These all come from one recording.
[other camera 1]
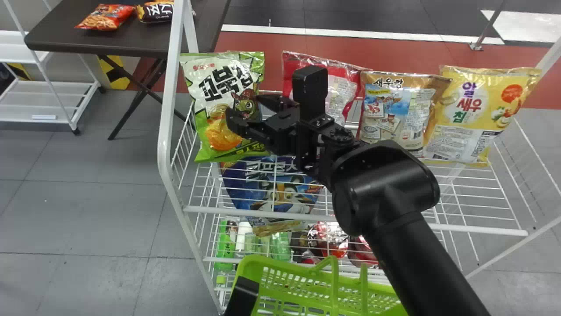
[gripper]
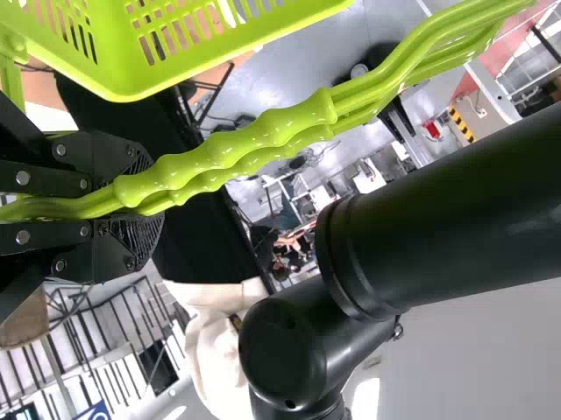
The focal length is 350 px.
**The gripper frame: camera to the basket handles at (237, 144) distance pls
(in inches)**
About 5.6 inches.

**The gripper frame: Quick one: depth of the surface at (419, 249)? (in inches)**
About 7.4 inches.

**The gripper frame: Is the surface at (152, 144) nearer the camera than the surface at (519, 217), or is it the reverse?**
The surface at (519, 217).

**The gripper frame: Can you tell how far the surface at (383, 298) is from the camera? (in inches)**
About 8.3 inches.

